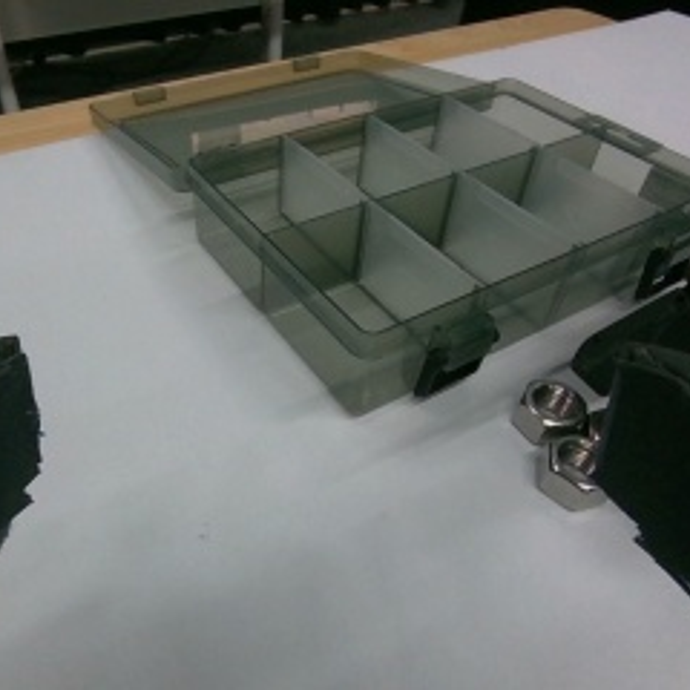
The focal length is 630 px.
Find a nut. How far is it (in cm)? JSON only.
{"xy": [550, 412], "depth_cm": 20.9}
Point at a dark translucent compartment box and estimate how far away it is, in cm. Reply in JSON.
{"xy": [432, 208], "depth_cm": 26.9}
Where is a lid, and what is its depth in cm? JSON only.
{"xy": [173, 122], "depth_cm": 37.7}
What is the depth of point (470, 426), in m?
0.219
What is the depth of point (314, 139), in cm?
29.6
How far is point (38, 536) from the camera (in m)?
0.188
